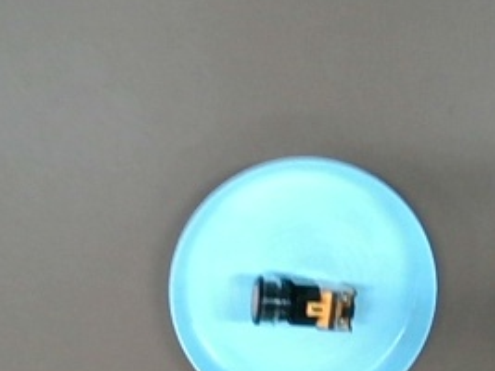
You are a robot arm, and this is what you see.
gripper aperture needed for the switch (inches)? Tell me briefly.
The switch has a width of 1.2 inches.

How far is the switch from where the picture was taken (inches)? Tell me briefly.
The camera is separated from the switch by 19.0 inches.

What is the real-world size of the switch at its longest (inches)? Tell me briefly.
In real life, the switch is about 2.7 inches long.

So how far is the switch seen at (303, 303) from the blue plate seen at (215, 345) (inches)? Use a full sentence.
The segment joining the switch and the blue plate has a length of 3.1 inches.

